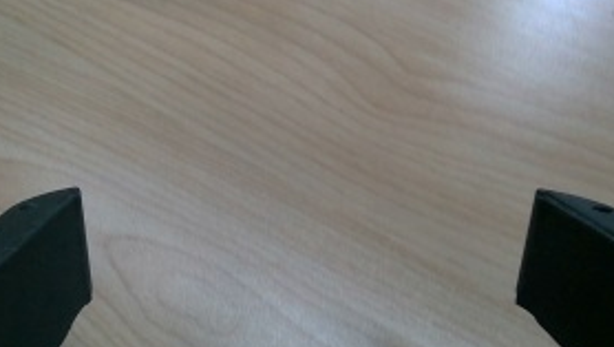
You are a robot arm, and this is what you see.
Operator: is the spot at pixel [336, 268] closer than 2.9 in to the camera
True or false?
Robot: False.
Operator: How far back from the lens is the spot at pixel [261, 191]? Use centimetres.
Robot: About 15 cm.
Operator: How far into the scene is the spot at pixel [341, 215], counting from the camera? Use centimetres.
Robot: About 15 cm.
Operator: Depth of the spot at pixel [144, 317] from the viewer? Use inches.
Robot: About 5 in.
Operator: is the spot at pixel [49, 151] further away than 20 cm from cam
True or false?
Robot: False.
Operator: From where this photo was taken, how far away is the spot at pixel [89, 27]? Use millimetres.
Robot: About 182 mm.
